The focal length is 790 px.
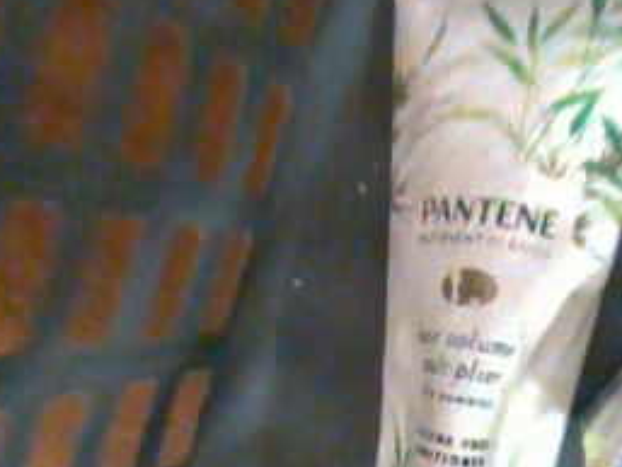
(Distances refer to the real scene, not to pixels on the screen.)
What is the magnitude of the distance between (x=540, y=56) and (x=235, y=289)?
9.5 cm

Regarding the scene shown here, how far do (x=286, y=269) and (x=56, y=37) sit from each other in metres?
0.099

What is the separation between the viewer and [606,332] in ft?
0.632

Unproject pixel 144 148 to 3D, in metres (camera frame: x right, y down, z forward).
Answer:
(-0.031, -0.016, 0.160)

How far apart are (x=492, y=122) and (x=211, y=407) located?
0.105m

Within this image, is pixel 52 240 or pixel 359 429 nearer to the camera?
pixel 52 240

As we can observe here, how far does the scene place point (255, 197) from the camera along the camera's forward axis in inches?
8.00

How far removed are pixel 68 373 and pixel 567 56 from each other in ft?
0.405

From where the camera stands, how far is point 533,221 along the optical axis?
0.553ft

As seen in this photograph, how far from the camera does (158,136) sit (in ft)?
0.535

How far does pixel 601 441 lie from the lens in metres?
0.145

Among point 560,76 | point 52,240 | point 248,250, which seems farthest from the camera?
point 248,250

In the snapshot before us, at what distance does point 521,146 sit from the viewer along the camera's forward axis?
17.1 cm

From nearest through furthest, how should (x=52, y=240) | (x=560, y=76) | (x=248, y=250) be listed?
(x=52, y=240)
(x=560, y=76)
(x=248, y=250)

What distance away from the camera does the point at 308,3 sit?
0.203m

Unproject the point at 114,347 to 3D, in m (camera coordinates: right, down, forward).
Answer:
(-0.039, 0.023, 0.167)

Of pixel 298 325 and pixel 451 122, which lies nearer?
pixel 451 122

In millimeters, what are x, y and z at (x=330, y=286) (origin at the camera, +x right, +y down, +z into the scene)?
(6, 15, 216)

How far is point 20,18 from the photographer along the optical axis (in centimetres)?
12.6

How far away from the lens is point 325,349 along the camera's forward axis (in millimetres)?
215

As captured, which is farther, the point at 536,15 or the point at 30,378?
the point at 536,15

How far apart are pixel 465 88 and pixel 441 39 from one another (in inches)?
0.58

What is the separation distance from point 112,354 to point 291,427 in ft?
0.221
